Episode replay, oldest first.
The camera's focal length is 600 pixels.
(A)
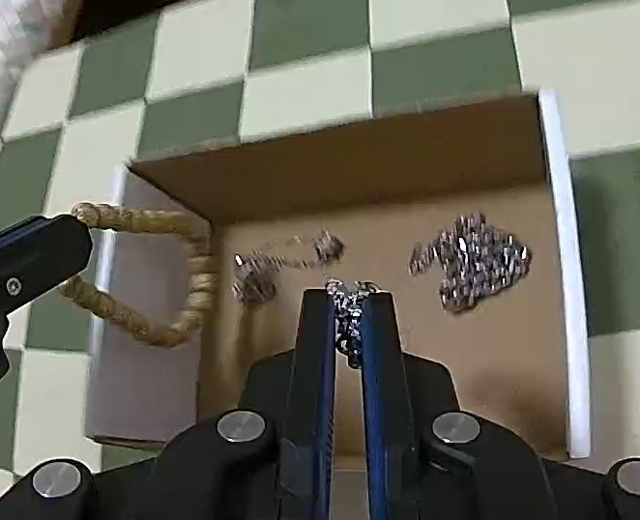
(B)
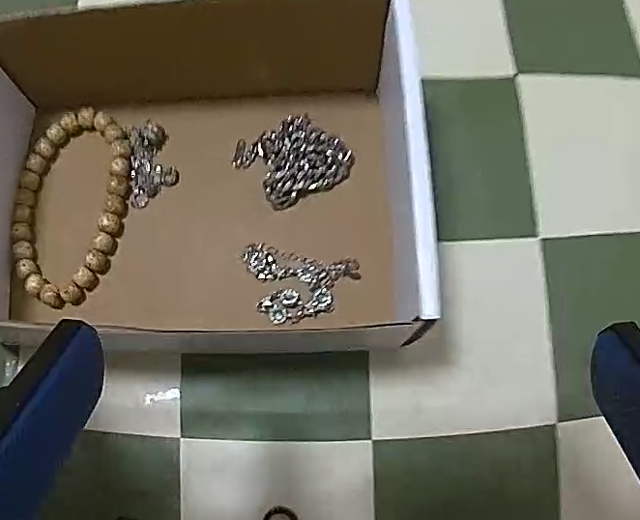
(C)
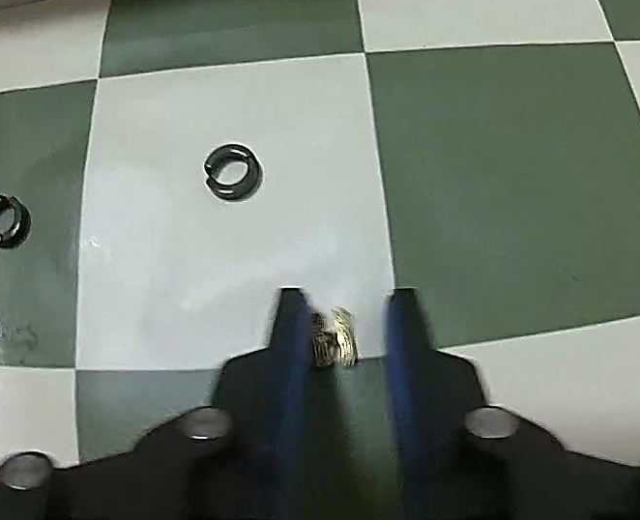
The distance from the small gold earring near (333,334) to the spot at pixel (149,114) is 2.9 in.
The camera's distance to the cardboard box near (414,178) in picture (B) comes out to 7.0 in.
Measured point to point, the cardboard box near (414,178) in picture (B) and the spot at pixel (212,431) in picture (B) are 5.1 in apart.
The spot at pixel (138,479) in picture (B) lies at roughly 8.9 in from the camera.
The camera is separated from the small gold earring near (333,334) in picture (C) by 5.2 in.
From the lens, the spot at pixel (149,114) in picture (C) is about 5.9 in away.
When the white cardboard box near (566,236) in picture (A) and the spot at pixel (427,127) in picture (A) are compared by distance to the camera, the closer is the white cardboard box near (566,236) in picture (A).
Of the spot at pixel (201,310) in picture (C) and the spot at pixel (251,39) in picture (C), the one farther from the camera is the spot at pixel (251,39) in picture (C).
